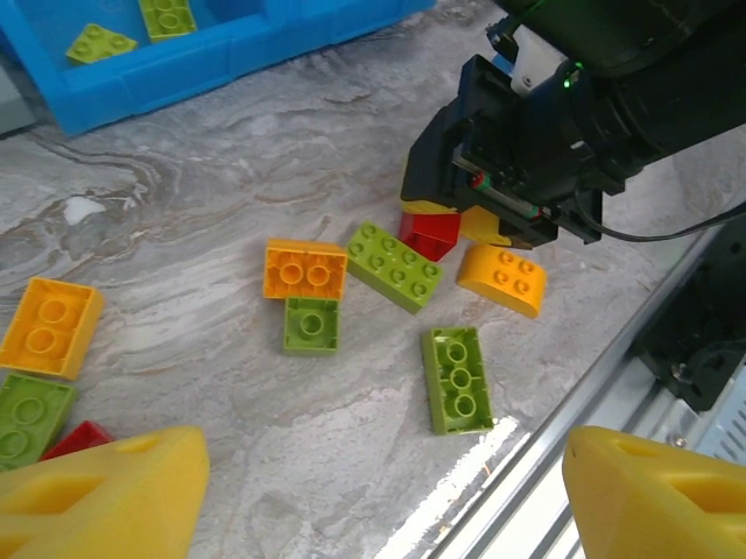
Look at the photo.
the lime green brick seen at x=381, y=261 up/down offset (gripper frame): down by 4 cm
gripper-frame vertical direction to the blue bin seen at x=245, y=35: up
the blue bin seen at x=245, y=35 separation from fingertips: 29 cm
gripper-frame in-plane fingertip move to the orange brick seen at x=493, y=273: right by 8 cm / down by 6 cm
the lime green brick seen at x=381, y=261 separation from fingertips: 21 cm
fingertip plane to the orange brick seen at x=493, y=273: 22 cm
